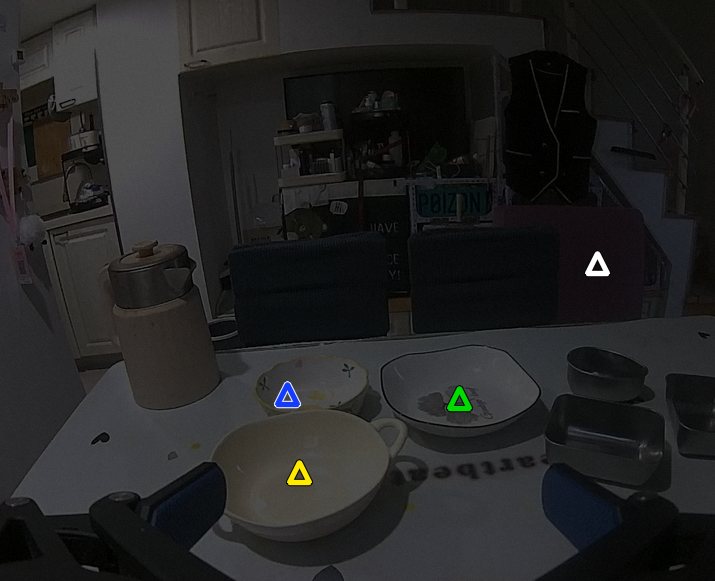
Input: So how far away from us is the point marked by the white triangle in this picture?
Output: roughly 1.95 m
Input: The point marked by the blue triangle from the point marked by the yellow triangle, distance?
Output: roughly 0.16 m
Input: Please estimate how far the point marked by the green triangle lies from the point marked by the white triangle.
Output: roughly 1.68 m
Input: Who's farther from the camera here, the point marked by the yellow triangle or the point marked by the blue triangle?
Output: the point marked by the blue triangle
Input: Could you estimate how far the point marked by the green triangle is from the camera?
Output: roughly 0.58 m
